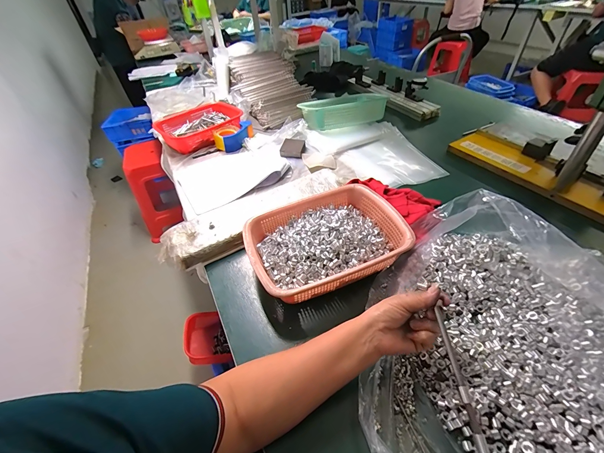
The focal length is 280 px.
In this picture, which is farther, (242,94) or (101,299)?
(101,299)

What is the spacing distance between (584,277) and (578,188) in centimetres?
31.6

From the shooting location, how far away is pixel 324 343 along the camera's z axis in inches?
14.92

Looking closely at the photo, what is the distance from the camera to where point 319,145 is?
0.905 m

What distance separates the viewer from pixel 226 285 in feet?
1.798

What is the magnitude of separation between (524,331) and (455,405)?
0.541ft

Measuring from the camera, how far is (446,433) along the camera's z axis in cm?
35.8

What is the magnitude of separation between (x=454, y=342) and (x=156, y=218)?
5.176ft

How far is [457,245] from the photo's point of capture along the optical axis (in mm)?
547

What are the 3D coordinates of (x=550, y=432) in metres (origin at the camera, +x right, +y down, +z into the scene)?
(0.300, 0.250, 0.340)

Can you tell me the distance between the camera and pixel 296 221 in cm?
60.4

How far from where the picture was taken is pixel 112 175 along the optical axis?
6.943 feet

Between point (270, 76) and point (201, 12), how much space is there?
2.088ft

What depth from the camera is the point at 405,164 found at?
2.654 ft

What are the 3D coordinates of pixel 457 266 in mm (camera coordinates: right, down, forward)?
(285, 73, 513)

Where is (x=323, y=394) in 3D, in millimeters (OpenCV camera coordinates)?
(27, 215, 360)

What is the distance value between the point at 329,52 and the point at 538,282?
148.9 centimetres

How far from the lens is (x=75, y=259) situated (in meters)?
1.376

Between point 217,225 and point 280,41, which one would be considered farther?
point 280,41

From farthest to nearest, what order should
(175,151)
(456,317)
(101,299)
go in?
(101,299) → (175,151) → (456,317)

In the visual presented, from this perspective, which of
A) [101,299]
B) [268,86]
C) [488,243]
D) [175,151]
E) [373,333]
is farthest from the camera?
[101,299]

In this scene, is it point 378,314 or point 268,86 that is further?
point 268,86

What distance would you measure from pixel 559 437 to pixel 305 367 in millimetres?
312
